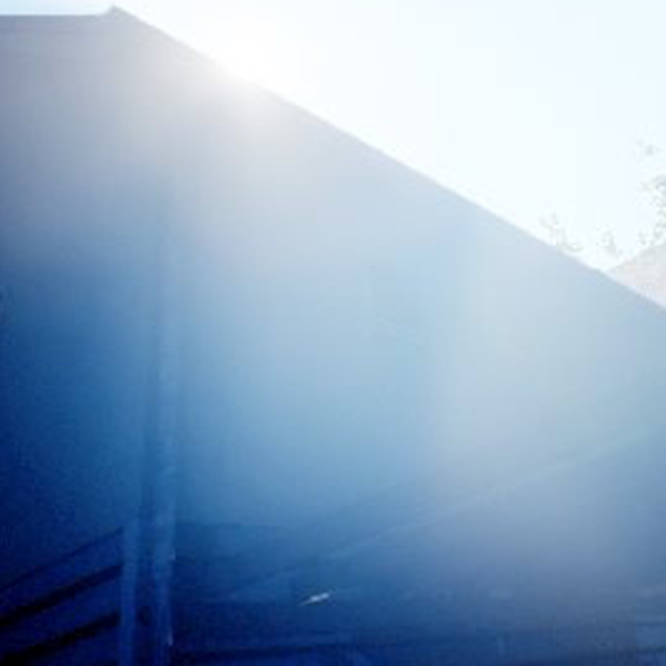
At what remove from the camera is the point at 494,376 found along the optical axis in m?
8.33

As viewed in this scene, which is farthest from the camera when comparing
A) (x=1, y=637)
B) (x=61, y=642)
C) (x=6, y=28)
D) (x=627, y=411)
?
(x=6, y=28)

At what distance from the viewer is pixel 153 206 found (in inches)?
238

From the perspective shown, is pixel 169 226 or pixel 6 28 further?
pixel 6 28

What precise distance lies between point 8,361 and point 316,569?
10.3 feet

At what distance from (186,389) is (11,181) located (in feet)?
12.6

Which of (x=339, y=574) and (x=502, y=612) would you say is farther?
(x=502, y=612)

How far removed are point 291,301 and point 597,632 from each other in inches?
169

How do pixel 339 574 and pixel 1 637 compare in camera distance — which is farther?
pixel 1 637

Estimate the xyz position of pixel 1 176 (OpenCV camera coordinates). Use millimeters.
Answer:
(-3229, -1615, 8485)

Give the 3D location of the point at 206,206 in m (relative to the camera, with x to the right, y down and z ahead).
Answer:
(-0.95, -1.00, 6.36)

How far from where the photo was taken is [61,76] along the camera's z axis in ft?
26.9

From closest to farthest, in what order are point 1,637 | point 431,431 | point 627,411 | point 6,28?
point 627,411 < point 1,637 < point 431,431 < point 6,28

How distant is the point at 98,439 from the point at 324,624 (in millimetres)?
1854

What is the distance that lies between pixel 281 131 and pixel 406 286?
130 inches

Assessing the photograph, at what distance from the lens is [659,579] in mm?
7818

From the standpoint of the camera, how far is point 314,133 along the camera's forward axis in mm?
7088

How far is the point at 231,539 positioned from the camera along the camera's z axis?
18.0ft

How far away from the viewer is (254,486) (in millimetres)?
5735

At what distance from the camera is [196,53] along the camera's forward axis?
6231 millimetres

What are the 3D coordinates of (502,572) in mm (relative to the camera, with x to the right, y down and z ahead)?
(1302, 1744, 6362)

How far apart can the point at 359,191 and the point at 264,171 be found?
1.24 metres

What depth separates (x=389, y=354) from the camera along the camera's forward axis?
11.0 metres
